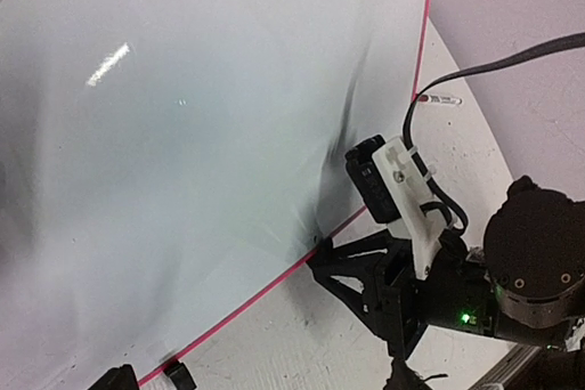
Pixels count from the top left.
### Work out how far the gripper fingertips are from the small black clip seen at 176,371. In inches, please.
7.1 in away.

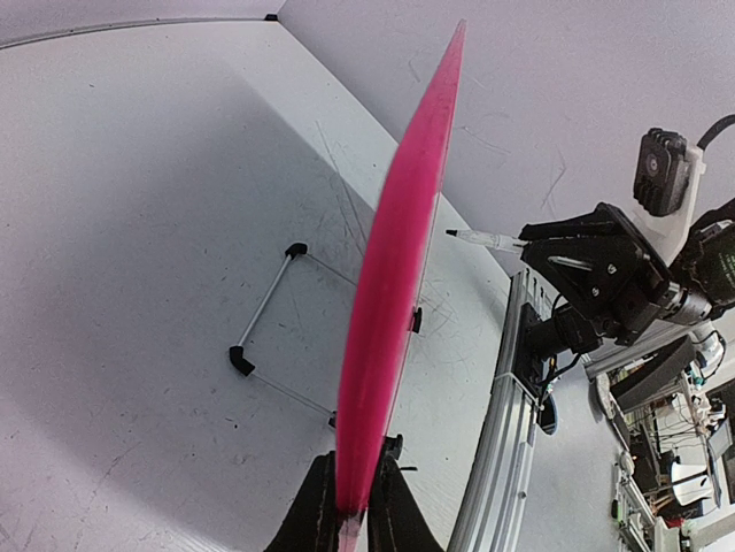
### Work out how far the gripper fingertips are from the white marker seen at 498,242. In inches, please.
7.5 in away.

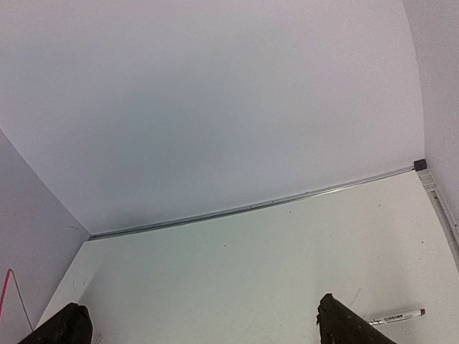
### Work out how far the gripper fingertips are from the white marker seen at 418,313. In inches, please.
16.2 in away.

